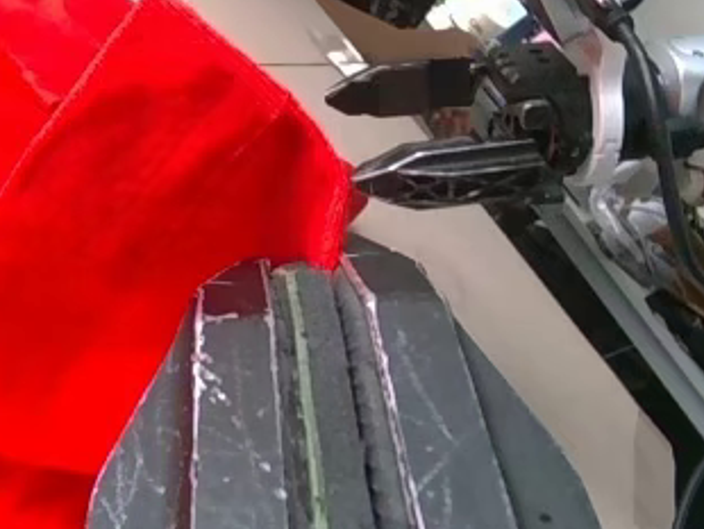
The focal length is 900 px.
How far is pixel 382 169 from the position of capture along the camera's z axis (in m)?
0.380

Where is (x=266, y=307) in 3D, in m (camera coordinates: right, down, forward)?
(-0.007, 0.004, 0.076)

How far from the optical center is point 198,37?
10.0cm

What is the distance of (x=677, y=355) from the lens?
50.29 inches

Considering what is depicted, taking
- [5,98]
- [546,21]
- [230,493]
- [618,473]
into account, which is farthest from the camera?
[618,473]

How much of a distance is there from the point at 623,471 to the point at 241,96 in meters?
0.506

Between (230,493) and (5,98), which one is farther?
(5,98)

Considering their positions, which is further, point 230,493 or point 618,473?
point 618,473

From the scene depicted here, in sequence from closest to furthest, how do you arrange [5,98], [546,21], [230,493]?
[230,493] < [5,98] < [546,21]

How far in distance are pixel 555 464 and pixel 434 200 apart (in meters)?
0.325

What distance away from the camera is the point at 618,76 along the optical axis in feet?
1.246

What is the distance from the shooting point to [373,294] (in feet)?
0.256

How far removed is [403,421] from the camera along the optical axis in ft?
0.221

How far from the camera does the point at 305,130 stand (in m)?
0.102

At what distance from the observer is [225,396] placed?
68mm

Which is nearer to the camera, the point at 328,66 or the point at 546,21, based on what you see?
the point at 546,21

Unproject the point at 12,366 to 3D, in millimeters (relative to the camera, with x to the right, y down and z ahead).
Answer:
(-49, 15, 124)

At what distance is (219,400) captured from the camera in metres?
0.067

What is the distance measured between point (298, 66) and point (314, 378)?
20.00 inches

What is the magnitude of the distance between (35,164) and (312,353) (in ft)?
0.163

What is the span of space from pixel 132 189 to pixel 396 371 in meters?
0.047

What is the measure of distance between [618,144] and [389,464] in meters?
0.336

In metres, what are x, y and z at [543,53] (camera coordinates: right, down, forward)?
(0.083, -0.093, 0.401)
